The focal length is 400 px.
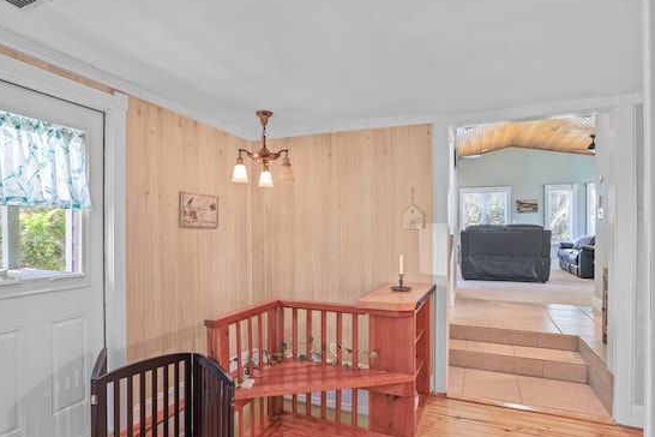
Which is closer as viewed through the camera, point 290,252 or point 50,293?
point 50,293

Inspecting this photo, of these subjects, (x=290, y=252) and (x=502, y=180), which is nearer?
(x=290, y=252)

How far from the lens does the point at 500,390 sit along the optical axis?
3340mm

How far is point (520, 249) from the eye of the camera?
23.2 feet

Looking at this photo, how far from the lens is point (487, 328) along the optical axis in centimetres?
413

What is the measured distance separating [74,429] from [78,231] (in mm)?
1171

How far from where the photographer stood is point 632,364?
2791 mm

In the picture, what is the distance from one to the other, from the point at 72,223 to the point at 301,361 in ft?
5.84

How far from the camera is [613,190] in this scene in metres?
2.94

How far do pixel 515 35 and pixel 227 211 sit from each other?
2.60m

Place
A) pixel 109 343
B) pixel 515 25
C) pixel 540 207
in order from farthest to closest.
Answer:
pixel 540 207
pixel 109 343
pixel 515 25

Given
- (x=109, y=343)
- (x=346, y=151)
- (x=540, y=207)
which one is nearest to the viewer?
(x=109, y=343)

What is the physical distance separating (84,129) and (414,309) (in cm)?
233

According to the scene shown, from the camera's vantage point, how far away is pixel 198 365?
2.26 metres

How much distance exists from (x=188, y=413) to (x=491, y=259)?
626 cm

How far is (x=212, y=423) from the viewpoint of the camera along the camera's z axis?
6.82 ft

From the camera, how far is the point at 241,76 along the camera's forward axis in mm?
2483

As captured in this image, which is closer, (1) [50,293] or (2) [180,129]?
(1) [50,293]

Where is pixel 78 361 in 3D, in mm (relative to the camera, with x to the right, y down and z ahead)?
(-1487, 856, 2333)

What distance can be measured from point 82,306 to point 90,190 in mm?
707

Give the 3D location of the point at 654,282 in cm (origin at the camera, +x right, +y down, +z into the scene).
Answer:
(34, 7, 44)

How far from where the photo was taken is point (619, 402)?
2831mm

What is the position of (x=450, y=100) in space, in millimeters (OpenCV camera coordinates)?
(900, -868, 2992)
